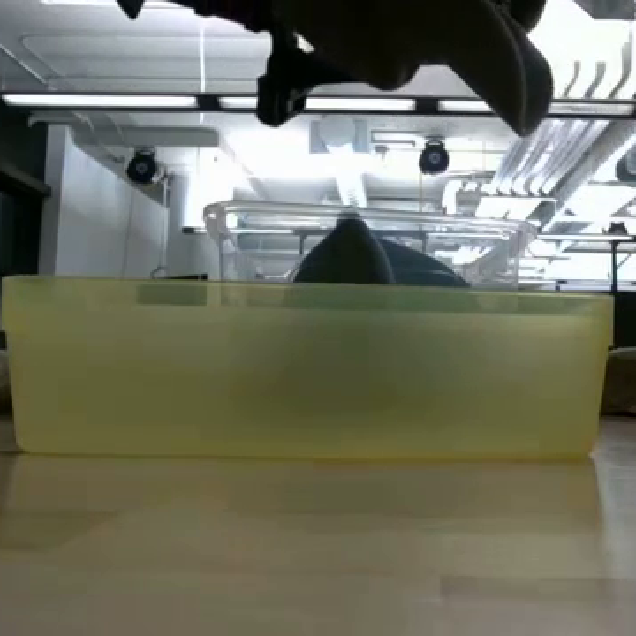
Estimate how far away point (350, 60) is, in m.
0.423
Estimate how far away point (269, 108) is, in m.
0.438
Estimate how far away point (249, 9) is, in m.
0.402
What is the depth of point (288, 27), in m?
0.425
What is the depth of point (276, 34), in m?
0.417
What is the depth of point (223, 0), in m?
0.407
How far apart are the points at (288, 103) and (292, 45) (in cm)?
4.4
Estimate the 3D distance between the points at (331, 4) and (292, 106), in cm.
9.6
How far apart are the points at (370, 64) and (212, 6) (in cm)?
12.1
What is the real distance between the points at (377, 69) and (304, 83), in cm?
5.4
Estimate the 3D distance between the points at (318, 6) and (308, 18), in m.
0.014
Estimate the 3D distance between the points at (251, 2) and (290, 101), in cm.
7.8
